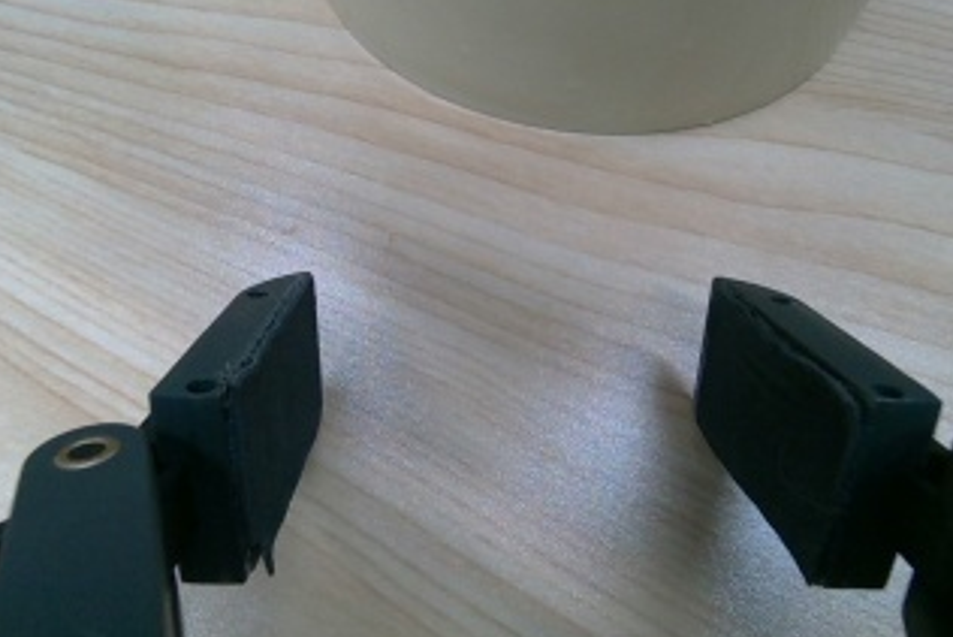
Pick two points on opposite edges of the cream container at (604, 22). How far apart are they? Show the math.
True span ~ 10.4 cm
Edge pixels: (354, 37), (842, 37)
Apparent span = 842 - 354 = 488 px
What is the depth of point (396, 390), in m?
0.108
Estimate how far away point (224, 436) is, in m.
0.063
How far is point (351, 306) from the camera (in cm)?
11.5
